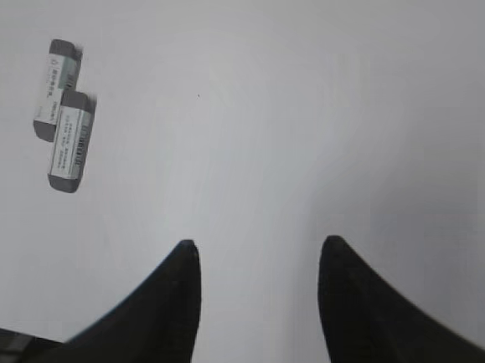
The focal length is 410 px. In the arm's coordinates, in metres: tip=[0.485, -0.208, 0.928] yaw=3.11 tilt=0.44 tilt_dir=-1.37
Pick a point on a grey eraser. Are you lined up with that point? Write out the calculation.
Grey eraser: at (60, 73)
Spot straight below the gripper: (280, 224)
Error right in the image ≈ -0.141 m
Error up in the image ≈ 0.099 m
Image right, in the arm's axes = (cos(yaw), sin(yaw)) = (cos(3.11), sin(3.11)) = (-1.000, 0.032)
Image up, in the arm's axes = (-sin(yaw), cos(yaw)) = (-0.032, -1.000)
Move = error right × image right + error up × image up = -0.141 × (-1.000, 0.032) + 0.099 × (-0.032, -1.000) = (0.138, -0.104) m
Target = tip + move = (0.485, -0.208) + (0.138, -0.104) = (0.623, -0.312) m
Distance to move = √(0.138² + (-0.104)²) = 0.173 m
Lined up (within 0.02 m)? 0.173 ≥ 0.02, so no
